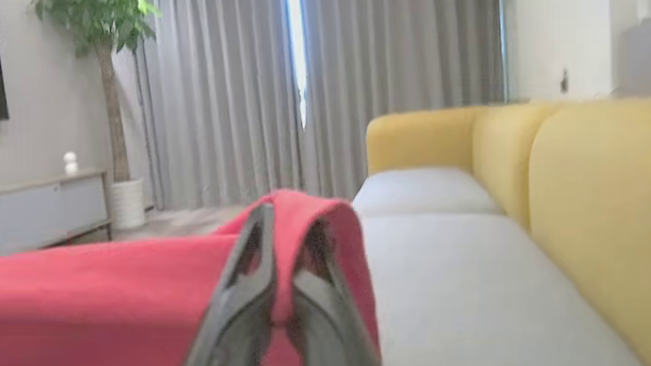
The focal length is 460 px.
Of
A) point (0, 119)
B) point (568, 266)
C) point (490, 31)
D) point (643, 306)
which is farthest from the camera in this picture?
point (490, 31)

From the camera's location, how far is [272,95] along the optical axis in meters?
3.699

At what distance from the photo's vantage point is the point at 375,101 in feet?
11.710

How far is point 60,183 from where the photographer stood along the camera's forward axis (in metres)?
2.521

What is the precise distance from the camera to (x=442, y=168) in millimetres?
2490

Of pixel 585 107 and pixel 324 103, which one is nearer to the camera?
pixel 585 107

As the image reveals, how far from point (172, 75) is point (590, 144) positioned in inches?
136.13

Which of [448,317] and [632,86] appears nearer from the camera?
[448,317]

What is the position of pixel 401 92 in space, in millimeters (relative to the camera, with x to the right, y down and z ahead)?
(556, -674, 3530)

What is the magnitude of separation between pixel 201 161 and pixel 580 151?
325.3 centimetres

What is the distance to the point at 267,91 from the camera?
3.700 meters

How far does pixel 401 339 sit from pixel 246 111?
3243 millimetres

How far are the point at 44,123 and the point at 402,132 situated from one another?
228.4 centimetres

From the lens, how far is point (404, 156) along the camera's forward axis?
275.1 cm

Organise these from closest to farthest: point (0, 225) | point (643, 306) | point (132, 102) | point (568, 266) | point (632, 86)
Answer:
point (643, 306)
point (568, 266)
point (632, 86)
point (0, 225)
point (132, 102)

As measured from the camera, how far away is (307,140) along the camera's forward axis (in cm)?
369.8

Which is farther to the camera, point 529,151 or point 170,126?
point 170,126

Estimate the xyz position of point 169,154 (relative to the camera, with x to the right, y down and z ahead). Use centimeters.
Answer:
(-135.0, -24.5, 390.5)

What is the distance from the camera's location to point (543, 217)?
1.325 metres

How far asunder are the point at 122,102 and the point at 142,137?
1.298 feet

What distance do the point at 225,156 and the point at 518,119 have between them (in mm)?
2650

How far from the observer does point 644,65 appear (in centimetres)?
139.7

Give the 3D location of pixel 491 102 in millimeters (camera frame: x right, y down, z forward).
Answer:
(1172, -577, 3429)
